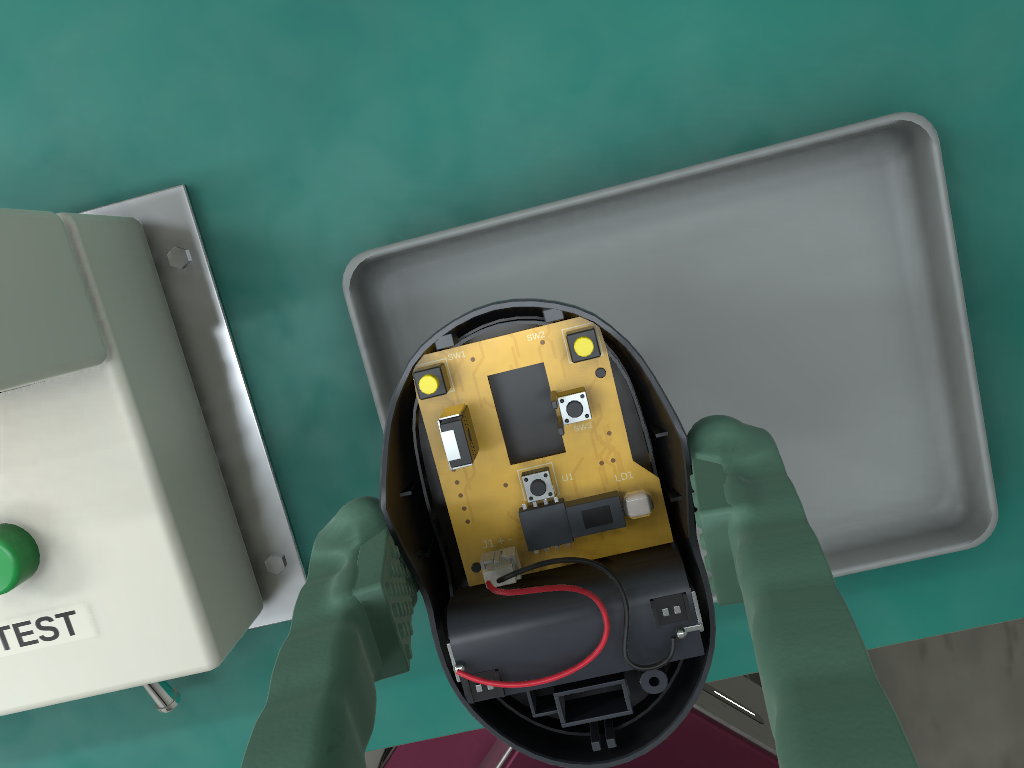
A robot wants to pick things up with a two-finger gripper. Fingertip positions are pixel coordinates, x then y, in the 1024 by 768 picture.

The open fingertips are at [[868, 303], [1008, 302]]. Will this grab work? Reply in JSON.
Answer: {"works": true}

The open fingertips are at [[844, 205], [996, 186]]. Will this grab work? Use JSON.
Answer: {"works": true}

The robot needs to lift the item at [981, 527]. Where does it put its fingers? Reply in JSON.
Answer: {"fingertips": [[612, 155], [629, 231]]}

